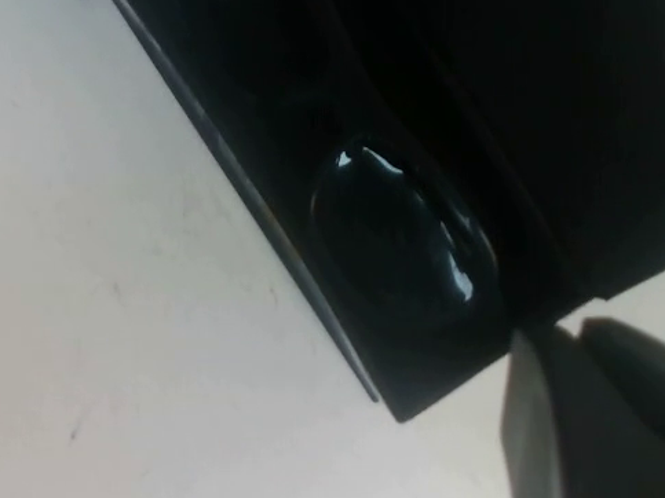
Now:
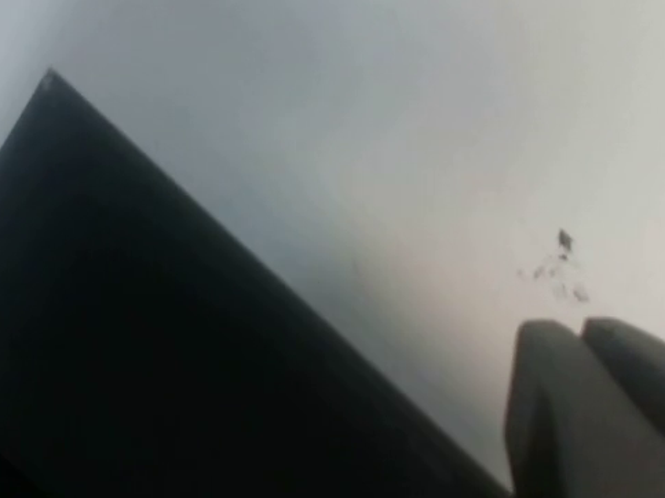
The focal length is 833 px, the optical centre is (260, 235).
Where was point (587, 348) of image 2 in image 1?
on the gripper
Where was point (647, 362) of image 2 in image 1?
on the gripper
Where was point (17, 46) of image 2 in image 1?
out of view
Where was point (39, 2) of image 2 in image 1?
out of view
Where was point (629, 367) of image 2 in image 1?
on the gripper
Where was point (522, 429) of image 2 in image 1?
on the gripper
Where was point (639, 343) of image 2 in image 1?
on the gripper
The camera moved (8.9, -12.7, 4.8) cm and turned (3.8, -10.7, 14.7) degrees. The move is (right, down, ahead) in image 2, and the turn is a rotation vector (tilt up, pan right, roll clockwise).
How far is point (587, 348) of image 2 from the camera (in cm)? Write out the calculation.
In image 1: it moves with the camera, so can't triangulate
Estimated depth ≈ 10.1 cm
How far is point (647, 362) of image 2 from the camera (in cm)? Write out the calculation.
In image 1: it moves with the camera, so can't triangulate
Estimated depth ≈ 9.8 cm
